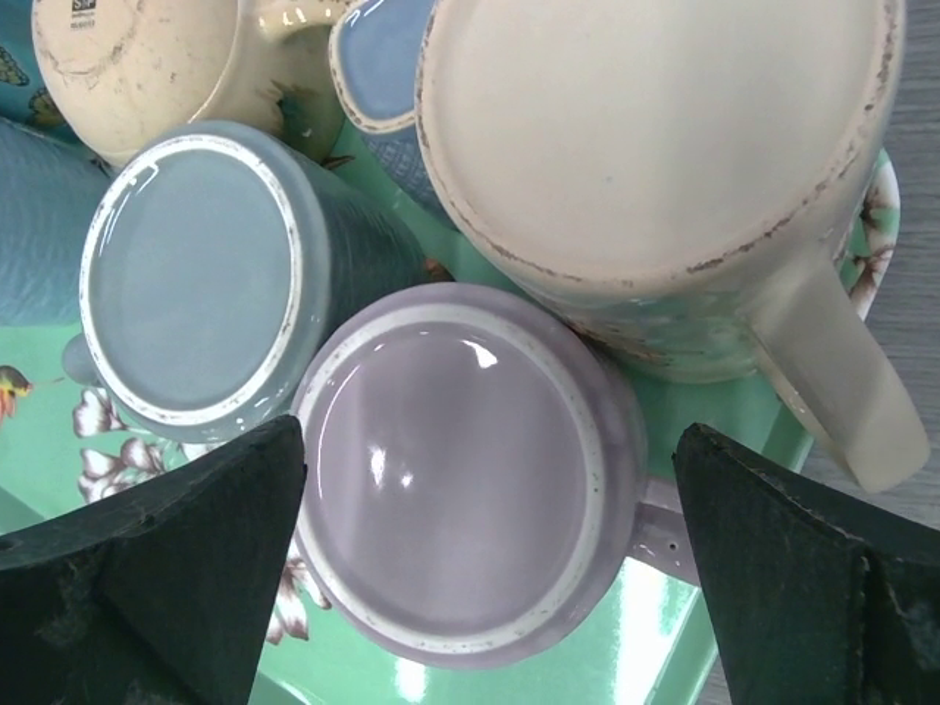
Sorting the grey-blue mug located at <201, 281> and the cream mug located at <651, 132> by pixel x in ascending order, which comes first, the grey-blue mug located at <201, 281> or the cream mug located at <651, 132>?
=> The grey-blue mug
Suppose the cream mug located at <651, 132> stays put and the grey-blue mug located at <201, 281> gets nudged toward it. Seen from the camera, does the grey-blue mug located at <201, 281> slide right or left?
=> Right
For an observer way out past the cream mug located at <651, 132> and the grey-blue mug located at <201, 281>, facing the camera, which would be the foreground object, the grey-blue mug located at <201, 281> or the cream mug located at <651, 132>?
=> The grey-blue mug
